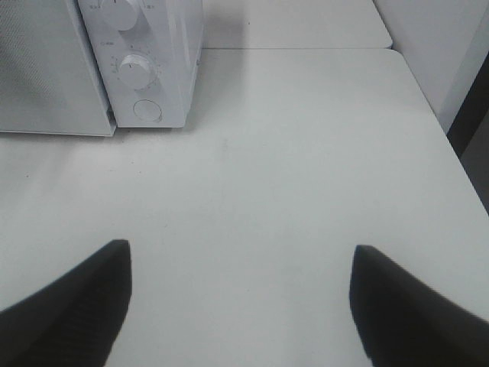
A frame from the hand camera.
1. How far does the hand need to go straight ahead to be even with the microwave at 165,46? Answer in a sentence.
The fingertips would draw level with the microwave at 165,46 after a forward move of 0.352 metres.
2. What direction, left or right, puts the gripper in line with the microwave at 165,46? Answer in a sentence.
The side of the gripper that the microwave at 165,46 is on is the left.
